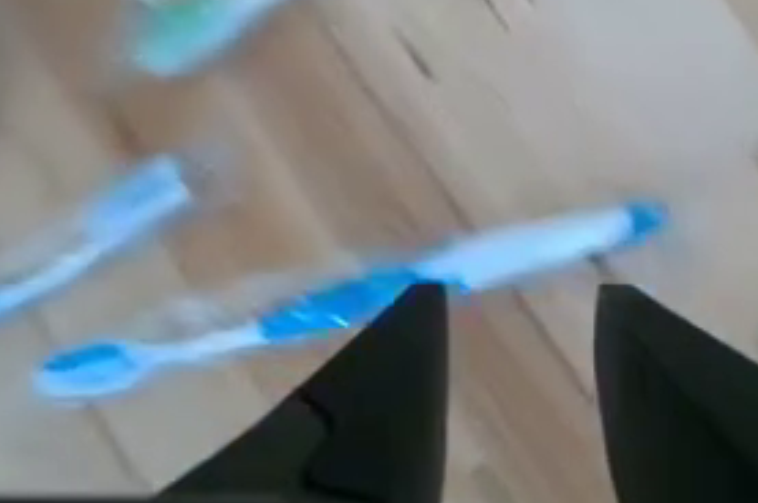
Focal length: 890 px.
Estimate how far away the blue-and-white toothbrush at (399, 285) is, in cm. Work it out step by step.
Actual size: about 19.2 cm
Edge pixels: (36, 386), (666, 212)
Size in pixels = sqrt((666 - 36)^2 + (386 - 212)^2) = 654 px
Distance from the camera = focal length * actual size / size in pixels = 890 * 19.2 / 654 = 26.1 cm
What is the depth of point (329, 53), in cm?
26.3
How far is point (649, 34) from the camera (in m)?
0.255
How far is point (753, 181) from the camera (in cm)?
25.0
